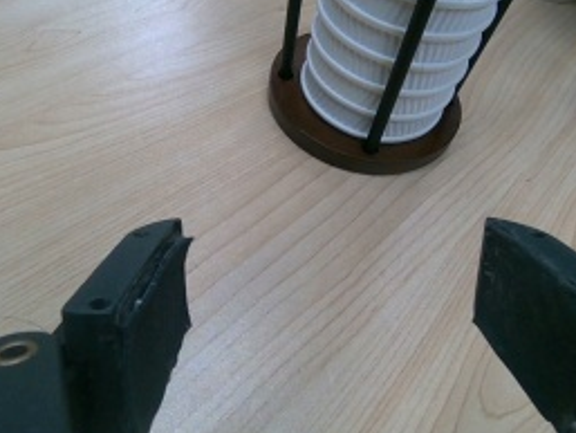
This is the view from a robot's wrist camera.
Is the camera closer to the spot at x=303, y=263 than to the spot at x=84, y=364? Yes or no? -> no
Range to the spot at x=388, y=384? Answer in mm. Answer in a sentence. -> From the viewpoint of this photo, the spot at x=388, y=384 is 187 millimetres away.
Is the spot at x=12, y=218 less than 110 millimetres from the camera? Yes or no? -> no
